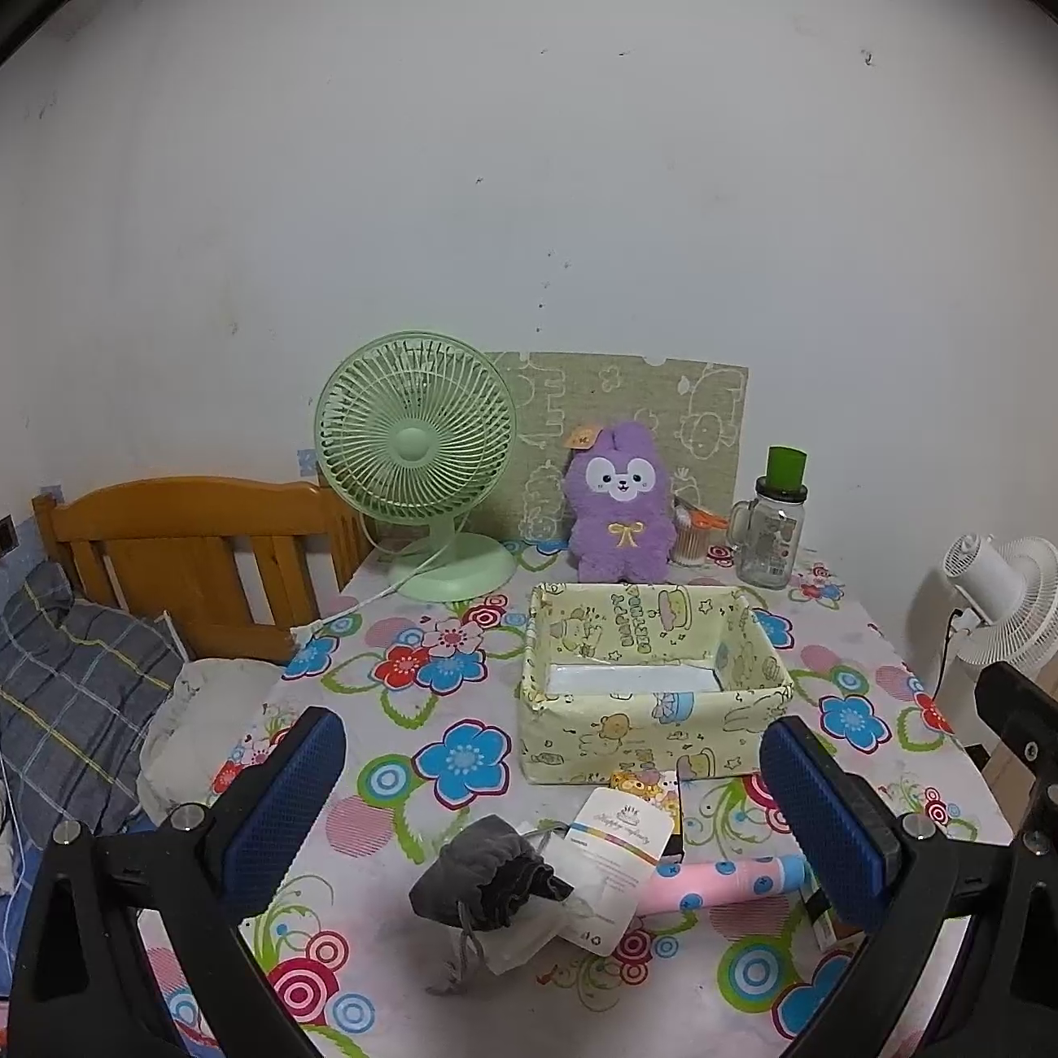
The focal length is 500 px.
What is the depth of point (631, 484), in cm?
64.1
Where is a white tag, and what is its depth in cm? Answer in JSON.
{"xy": [614, 842], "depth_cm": 29.0}
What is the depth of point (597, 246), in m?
0.578
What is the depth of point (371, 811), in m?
0.341
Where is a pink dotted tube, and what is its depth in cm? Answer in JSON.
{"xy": [682, 887], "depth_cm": 26.7}
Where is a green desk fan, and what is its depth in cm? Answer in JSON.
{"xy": [415, 424], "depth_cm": 47.5}
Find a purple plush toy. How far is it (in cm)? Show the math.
Location: (623, 534)
Endpoints: (572, 509), (668, 499)
Size in the image = sqrt((668 - 572)^2 + (509 - 499)^2) = 97 px
True size ≈ 12.9 cm
Distance = focal length * true size / size in the image = 500 * 12.9 / 97 = 66.5 cm
